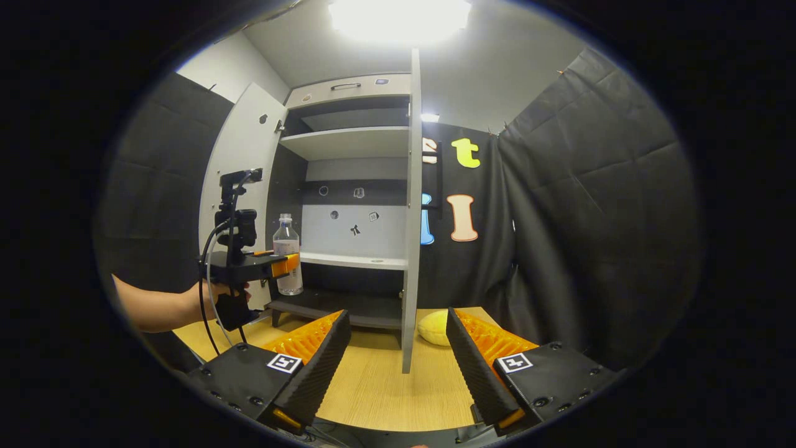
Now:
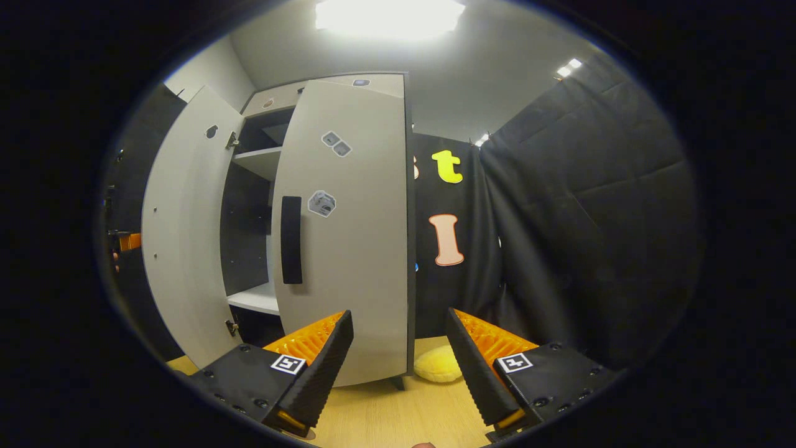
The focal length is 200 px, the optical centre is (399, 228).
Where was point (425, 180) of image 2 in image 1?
[444, 165]
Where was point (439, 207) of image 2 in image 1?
[457, 188]
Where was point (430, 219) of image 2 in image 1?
[448, 198]
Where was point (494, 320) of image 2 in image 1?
[503, 301]
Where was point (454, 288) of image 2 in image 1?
[468, 263]
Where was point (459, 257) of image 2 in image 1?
[473, 234]
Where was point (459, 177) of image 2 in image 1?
[477, 162]
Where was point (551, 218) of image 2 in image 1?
[557, 199]
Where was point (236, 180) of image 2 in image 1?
[281, 159]
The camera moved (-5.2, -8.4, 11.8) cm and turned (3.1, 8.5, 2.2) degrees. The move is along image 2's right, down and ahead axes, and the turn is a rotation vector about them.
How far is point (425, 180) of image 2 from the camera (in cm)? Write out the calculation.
In image 1: (444, 165)
Lens distortion: too large to triangulate
Estimated depth: about 108.1 cm
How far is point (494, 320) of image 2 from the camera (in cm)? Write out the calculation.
In image 1: (503, 301)
Lens distortion: too large to triangulate
Estimated depth: about 94.3 cm
